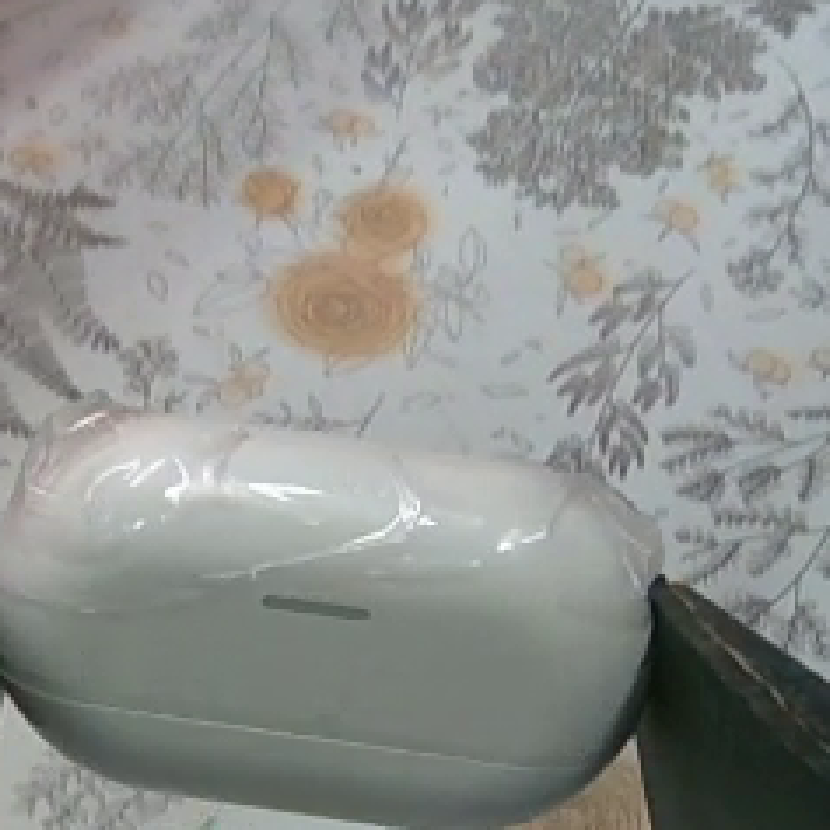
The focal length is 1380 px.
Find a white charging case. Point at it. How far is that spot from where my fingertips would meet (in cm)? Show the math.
Where the fingertips would meet: at (320, 610), depth ≈ 14.9 cm
White charging case: at (285, 621), depth ≈ 12.8 cm
Ahead = object depth − fingertip depth = 12.8 − 14.9 = -2.1 cm
Right of the fingertips ≈ -0.3 cm
Down from the fingertips ≈ -0.1 cm
Distance = √(ahead² + right² + down²) = √((-2.1)² + (-0.3)² + (-0.1)²) = 2.1 cm
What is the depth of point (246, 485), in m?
0.131
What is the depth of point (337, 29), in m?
0.511
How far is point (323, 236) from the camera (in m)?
0.440
